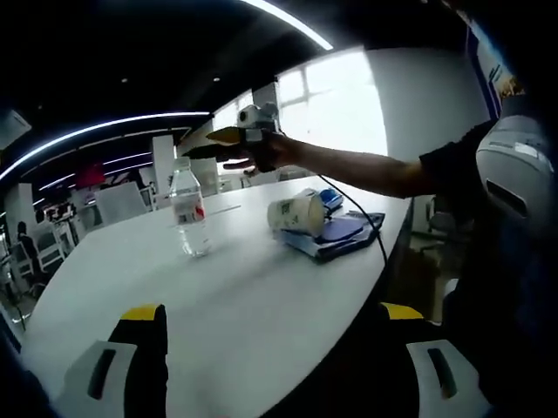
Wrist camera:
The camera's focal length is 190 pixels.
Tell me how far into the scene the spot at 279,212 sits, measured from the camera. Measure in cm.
32.0 centimeters
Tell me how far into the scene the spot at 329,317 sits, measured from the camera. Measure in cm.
15.5 centimeters
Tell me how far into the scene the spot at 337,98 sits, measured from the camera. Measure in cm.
214.8 centimeters
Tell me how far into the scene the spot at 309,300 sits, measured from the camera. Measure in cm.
18.2 centimeters
